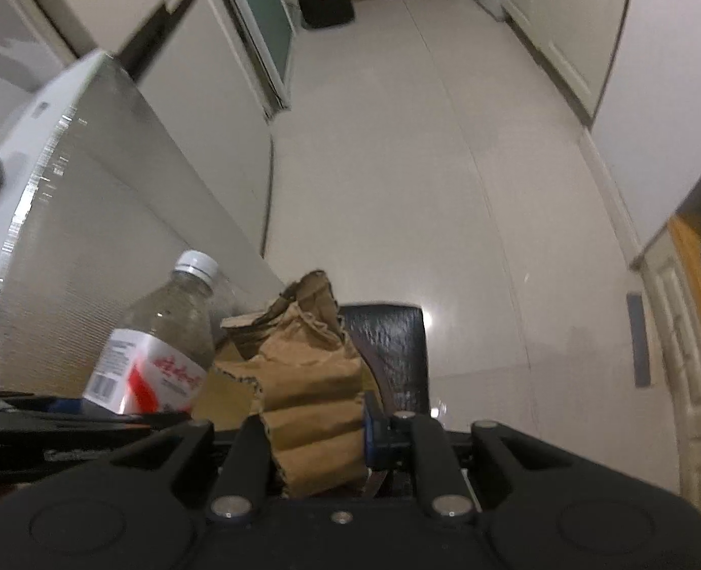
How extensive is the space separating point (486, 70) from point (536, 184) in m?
0.603

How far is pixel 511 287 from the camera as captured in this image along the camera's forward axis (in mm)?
892

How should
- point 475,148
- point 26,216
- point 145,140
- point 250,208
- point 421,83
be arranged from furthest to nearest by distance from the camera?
1. point 421,83
2. point 475,148
3. point 250,208
4. point 145,140
5. point 26,216

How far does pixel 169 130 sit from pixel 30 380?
20.47 inches

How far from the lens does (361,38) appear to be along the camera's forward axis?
149.1cm

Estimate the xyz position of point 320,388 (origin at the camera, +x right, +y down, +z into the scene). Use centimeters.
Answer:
(-0.8, 2.7, 9.7)

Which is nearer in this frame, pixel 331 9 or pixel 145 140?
pixel 145 140

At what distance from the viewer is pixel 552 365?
79.1 centimetres

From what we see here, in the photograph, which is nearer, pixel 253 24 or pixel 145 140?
pixel 145 140

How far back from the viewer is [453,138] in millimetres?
1121

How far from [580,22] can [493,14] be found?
81.1 cm

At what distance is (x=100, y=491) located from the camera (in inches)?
1.92

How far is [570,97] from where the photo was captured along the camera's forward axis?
107.5 cm

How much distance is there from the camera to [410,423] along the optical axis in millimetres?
92

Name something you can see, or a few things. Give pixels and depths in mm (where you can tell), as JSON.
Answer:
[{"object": "tall white appliance", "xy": [99, 236], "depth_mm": 328}, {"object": "bottle", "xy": [159, 349]}, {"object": "small black box", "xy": [327, 1], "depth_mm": 1444}, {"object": "glass door", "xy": [261, 19]}]

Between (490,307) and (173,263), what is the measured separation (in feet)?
2.362

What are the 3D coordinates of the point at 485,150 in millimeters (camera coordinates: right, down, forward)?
(425, -427, 1081)

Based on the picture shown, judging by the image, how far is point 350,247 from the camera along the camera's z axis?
1.021 m
